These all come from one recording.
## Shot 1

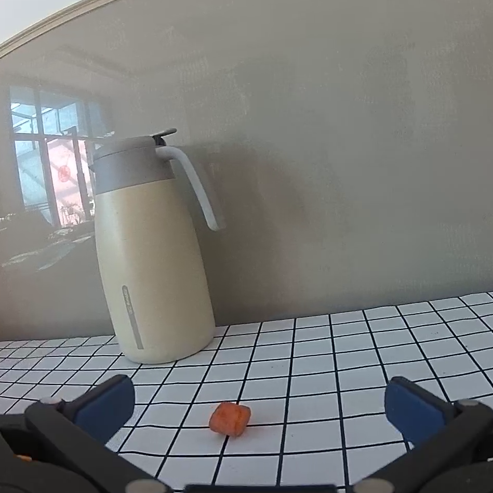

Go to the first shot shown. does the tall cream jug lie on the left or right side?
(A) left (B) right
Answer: A
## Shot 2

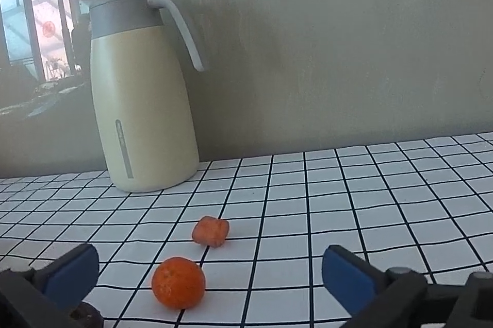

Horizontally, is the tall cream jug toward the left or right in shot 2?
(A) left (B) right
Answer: A
